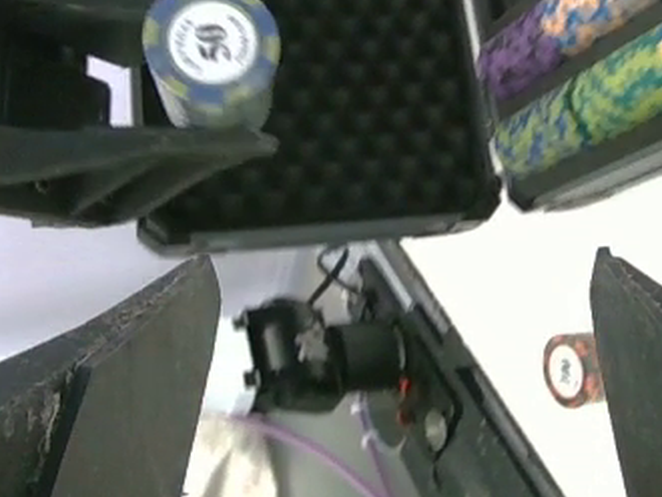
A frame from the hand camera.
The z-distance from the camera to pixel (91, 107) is 32 cm.
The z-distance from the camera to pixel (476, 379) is 61 cm.
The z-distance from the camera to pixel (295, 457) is 96 cm.
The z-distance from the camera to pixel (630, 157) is 38 cm.
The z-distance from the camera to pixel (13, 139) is 26 cm.
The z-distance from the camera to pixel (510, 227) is 56 cm.
